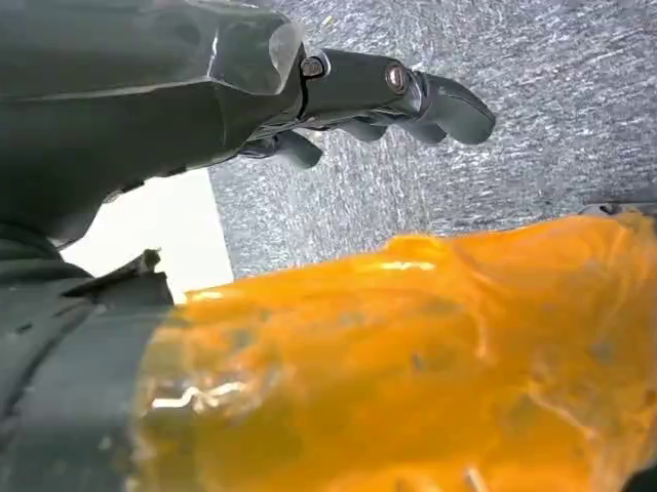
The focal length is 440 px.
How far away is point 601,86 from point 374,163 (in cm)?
44.1

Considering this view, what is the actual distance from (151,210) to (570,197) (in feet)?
3.958

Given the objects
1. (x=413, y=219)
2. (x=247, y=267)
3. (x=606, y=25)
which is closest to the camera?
(x=606, y=25)

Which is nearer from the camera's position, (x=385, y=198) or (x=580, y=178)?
(x=580, y=178)

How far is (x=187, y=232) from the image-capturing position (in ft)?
4.842

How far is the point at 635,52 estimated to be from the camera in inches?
19.50

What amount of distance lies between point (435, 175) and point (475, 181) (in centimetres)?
8.3

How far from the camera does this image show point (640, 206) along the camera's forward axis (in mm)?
523

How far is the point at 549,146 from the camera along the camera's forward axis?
1.988 feet

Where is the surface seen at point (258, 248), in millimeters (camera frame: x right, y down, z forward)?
(-209, 8, 1362)

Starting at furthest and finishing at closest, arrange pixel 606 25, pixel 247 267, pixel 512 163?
pixel 247 267, pixel 512 163, pixel 606 25

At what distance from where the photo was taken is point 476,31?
0.647m

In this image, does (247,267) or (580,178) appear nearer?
(580,178)

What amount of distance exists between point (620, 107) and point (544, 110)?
0.100 meters

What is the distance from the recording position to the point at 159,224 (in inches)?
55.96

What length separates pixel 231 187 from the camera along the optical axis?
1390 mm

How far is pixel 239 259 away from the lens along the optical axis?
58.05 inches

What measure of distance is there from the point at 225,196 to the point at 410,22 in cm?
87.2

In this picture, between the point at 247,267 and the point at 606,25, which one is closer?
the point at 606,25

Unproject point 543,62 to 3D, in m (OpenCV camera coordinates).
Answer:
(0.299, -0.256, 0.583)

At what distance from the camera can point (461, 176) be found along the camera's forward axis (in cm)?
73.5

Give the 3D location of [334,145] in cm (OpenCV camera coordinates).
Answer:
(1.5, -22.2, 97.1)

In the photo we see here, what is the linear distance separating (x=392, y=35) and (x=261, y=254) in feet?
2.538
